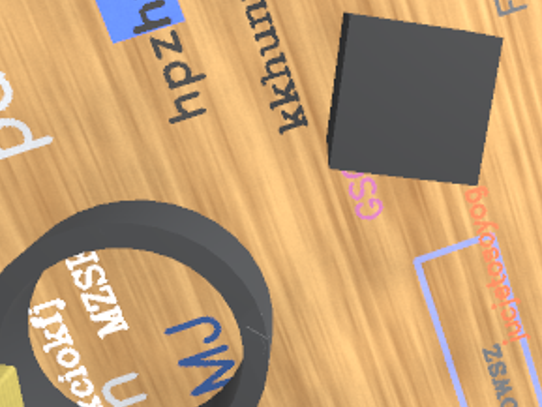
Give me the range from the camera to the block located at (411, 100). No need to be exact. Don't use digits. eighteen centimetres
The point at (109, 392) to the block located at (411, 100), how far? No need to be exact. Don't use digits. sixteen centimetres
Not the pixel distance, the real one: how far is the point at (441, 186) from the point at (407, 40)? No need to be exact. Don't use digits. seven centimetres
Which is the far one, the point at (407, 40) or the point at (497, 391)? the point at (497, 391)
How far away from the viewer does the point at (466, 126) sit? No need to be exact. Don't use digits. eighteen centimetres
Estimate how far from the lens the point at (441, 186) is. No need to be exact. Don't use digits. twenty-three centimetres
